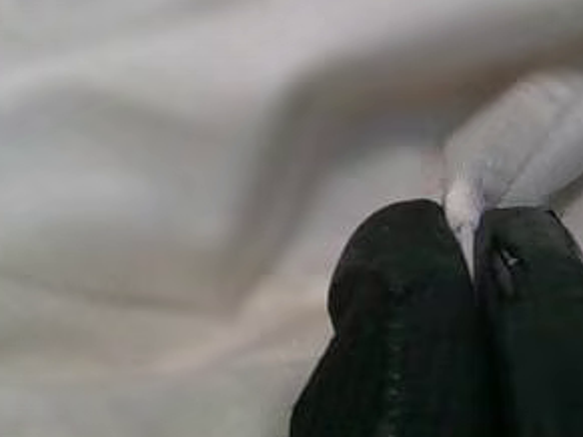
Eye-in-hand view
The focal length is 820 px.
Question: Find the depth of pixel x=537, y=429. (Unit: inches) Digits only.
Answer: 2.3

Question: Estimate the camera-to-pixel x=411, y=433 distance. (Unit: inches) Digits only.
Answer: 2.4

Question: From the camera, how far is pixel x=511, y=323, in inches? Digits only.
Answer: 2.7

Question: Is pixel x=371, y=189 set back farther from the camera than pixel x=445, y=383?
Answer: yes

